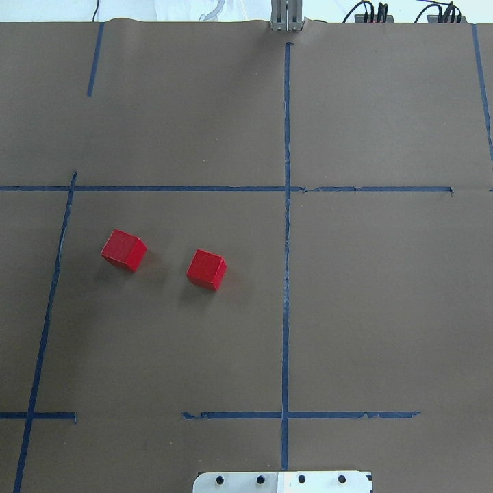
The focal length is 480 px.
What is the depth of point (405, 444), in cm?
74.2
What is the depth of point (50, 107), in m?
0.957
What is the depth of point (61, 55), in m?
1.003
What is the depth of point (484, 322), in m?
0.815
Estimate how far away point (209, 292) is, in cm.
82.6
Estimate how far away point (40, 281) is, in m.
0.829
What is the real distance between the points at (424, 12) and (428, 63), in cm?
22.5
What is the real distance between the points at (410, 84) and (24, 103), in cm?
77.9
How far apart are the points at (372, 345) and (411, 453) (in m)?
0.172
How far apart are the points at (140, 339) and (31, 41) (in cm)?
70.1
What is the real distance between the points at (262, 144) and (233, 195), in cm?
12.2
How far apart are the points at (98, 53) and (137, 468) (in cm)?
80.6
